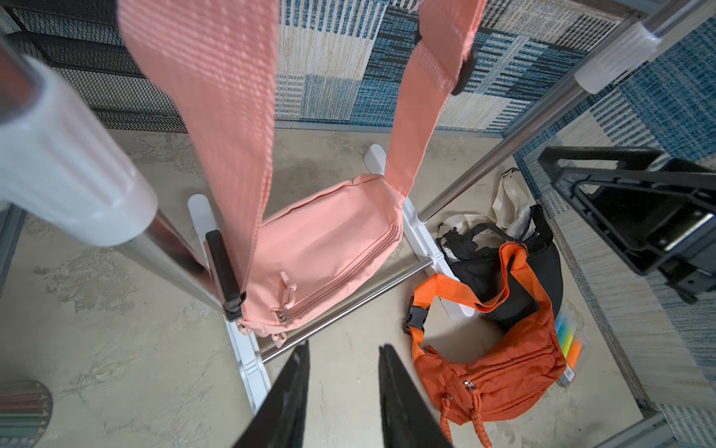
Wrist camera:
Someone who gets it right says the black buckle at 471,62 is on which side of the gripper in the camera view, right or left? right
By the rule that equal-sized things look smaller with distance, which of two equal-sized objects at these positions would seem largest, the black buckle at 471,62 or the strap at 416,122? the black buckle
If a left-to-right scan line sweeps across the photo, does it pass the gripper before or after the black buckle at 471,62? before
